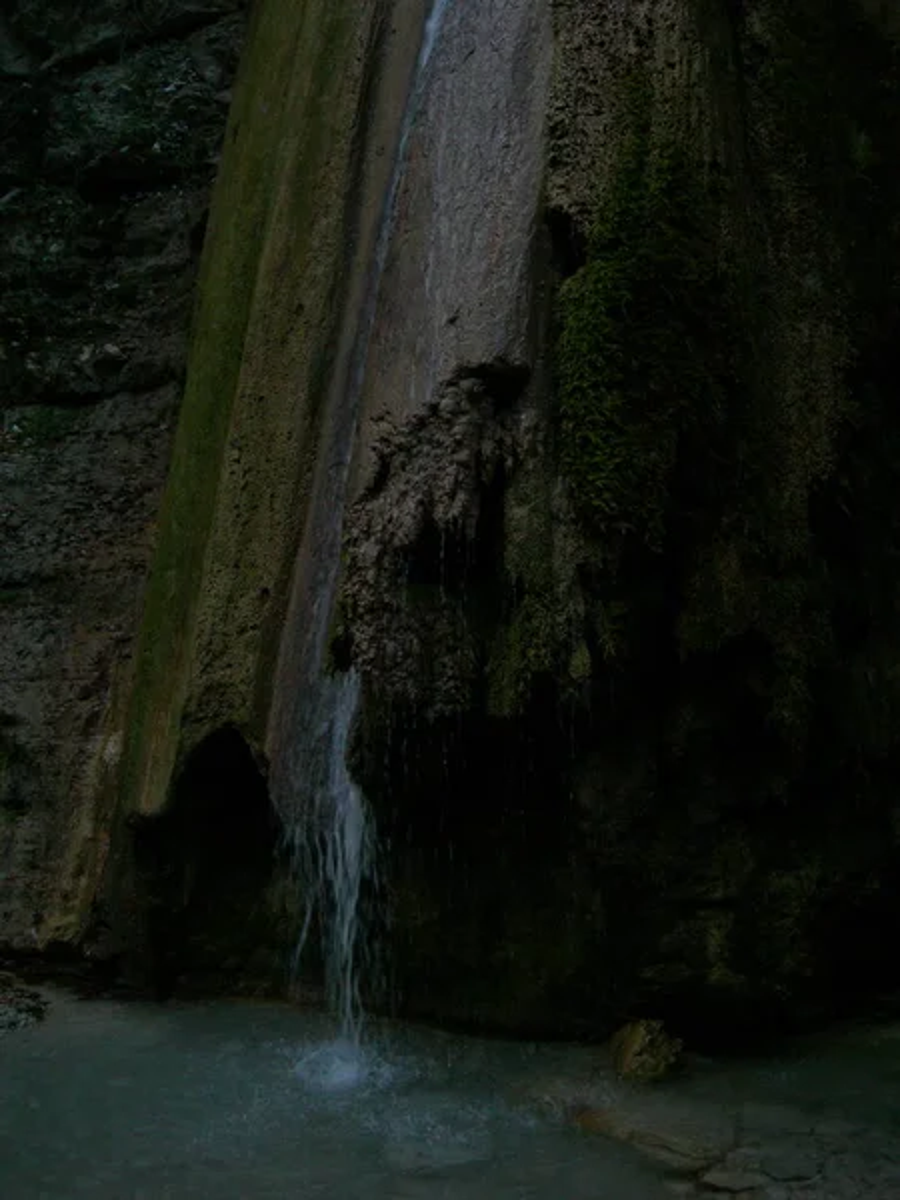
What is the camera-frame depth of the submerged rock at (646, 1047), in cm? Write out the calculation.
Edges: (610, 1051), (682, 1051)
Real size across the line of sight: about 19.9 cm
Size in the image = 682 - 610 = 72 px
Focal length: about 1530 px
Depth = focal length * real size / size in the image = 1530 * 19.9 / 72 = 422.9 cm
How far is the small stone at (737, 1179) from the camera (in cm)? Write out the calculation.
Edges: (698, 1178), (767, 1184)
Real size across the line of sight: about 15.4 cm
Size in the image = sqrt((767 - 698)^2 + (1184 - 1178)^2) = 69 px
Depth = focal length * real size / size in the image = 1530 * 15.4 / 69 = 341.5 cm
